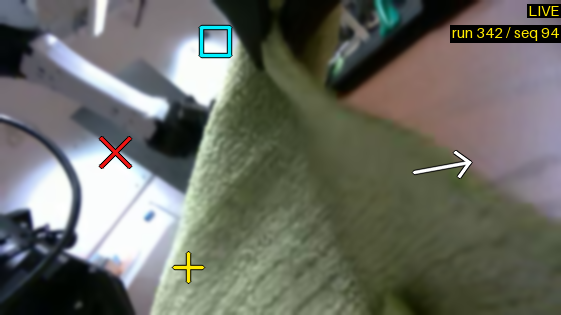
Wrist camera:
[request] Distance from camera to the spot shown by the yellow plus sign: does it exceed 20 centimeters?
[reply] no
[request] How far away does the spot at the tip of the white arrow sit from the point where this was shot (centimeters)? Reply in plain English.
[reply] Looks like 13.4 centimeters.
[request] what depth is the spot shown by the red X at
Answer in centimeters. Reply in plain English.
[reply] Depth: 329.5 centimeters.
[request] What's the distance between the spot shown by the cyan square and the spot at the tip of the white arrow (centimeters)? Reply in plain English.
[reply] The distance is about 438.5 centimeters.
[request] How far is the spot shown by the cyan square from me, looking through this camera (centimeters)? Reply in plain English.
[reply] Approximately 406.8 centimeters.
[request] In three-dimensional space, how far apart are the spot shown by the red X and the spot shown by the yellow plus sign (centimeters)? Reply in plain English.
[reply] Best guess: 368.1 centimeters.
